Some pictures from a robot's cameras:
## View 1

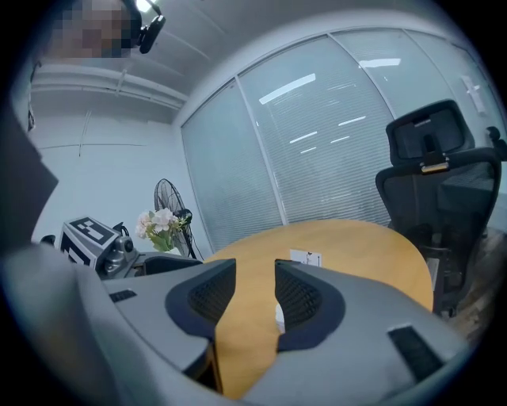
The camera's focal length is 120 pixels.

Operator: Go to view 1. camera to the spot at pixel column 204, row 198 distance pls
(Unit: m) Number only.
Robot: 1.450
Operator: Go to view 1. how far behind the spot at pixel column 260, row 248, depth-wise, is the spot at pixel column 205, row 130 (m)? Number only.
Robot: 0.610
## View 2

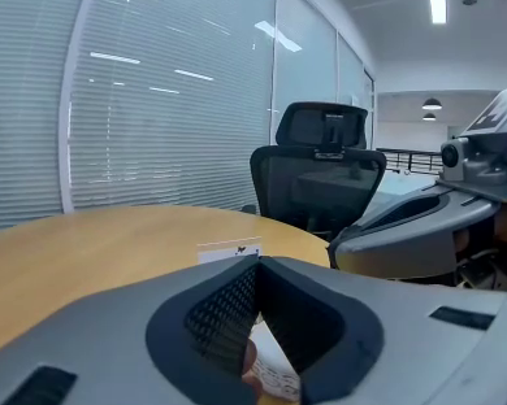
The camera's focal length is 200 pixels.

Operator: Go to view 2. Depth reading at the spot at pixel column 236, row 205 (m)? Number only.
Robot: 1.209
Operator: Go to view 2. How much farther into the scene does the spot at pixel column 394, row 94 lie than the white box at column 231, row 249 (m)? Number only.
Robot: 2.694
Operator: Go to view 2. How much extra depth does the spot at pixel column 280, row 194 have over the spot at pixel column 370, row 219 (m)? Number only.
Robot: 0.599
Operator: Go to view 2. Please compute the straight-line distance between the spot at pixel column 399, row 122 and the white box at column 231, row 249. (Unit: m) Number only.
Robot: 4.756
